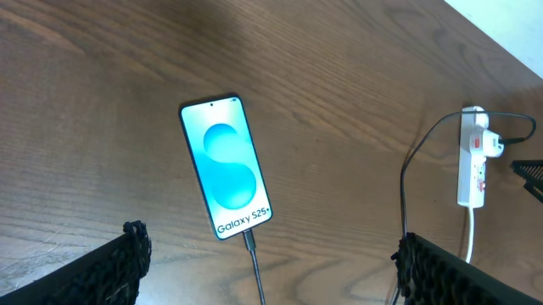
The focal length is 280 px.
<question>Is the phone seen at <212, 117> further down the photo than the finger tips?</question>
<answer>No.</answer>
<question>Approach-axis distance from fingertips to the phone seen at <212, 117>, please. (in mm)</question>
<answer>About 226 millimetres.</answer>
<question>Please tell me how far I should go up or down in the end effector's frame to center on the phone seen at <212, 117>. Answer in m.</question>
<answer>Move 0.029 metres down.</answer>
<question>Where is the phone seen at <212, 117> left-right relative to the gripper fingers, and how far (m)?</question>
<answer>My estimate is 0.069 metres left.</answer>
